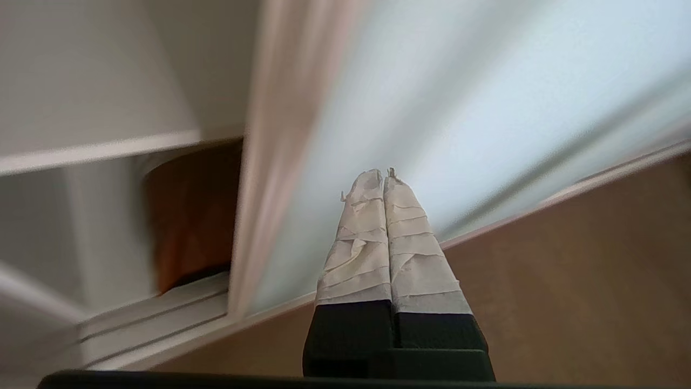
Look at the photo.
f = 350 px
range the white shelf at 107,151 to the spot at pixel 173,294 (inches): 18.5
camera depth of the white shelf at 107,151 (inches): 10.0
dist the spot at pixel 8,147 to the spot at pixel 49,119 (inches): 1.2
